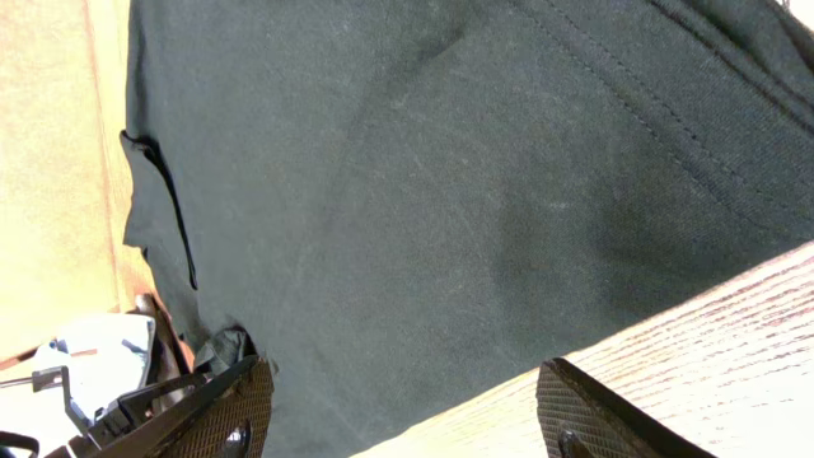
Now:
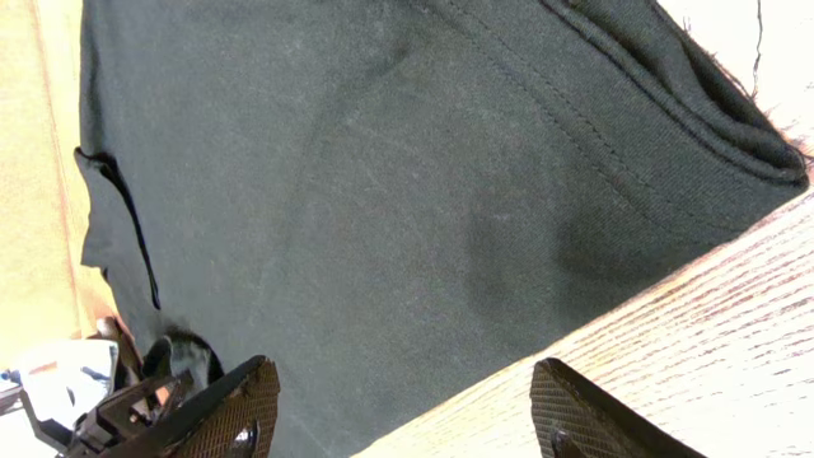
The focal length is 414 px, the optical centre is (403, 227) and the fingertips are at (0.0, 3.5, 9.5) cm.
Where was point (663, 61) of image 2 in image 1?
[756, 38]
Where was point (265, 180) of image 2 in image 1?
[306, 164]
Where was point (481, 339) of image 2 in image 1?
[527, 330]
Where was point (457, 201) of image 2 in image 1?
[509, 188]
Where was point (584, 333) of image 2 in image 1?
[638, 330]
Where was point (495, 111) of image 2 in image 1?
[557, 94]
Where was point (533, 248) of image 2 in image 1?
[593, 239]
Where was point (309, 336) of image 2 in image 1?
[345, 322]
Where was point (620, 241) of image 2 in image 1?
[694, 233]
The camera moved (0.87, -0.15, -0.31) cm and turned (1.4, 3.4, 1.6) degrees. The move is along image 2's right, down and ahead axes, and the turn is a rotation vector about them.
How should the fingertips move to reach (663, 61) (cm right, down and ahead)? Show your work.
Match in image 1: (756, 38)
Lens distortion: small
Without the rotation = (756, 38) rotated by (-1.4, -3.4, -1.6) degrees = (707, 50)
Parallax in x = 707 − 663 = 44 px
Pixels from centre = 707 − 403 = 304 px
Depth = (focal length × move right − pixels from centre × move ahead) / parallax = (414 × 0.87 − 304 × (-0.31)) / 44 = (360.18 − (-94.24)) / 44 = 454.42 / 44 = 10.3 cm
Right of the camera = (x − centre x) × depth / focal length = (663 − 403) × 10.3 / 414 = 6.5 cm
Down from the camera = (y − centre y) × depth / focal length = (61 − 227) × 10.3 / 414 = -4.1 cm
From the fingertips = (right, down, depth) − fingertips = (6.5, -4.1, 10.3) − (0.0, 3.5, 9.5) = (6.5, -7.6, 0.8) cm
Between the fingers? no
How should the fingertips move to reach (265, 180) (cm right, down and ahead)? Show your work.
Match in image 1: (306, 164)
Lens distortion: small, but the shift is too small to rely on once the turn is undone
Depth by eye ≈ 22.7 cm
Right of the camera = (x − centre x) × depth / focal length = (265 − 403) × 22.7 / 414 = -7.6 cm
Down from the camera = (y − centre y) × depth / focal length = (180 − 227) × 22.7 / 414 = -2.6 cm
From the fingertips = (right, down, depth) − fingertips = (-7.6, -2.6, 22.7) − (0.0, 3.5, 9.5) = (-7.6, -6.1, 13.2) cm
Between the fingers? no
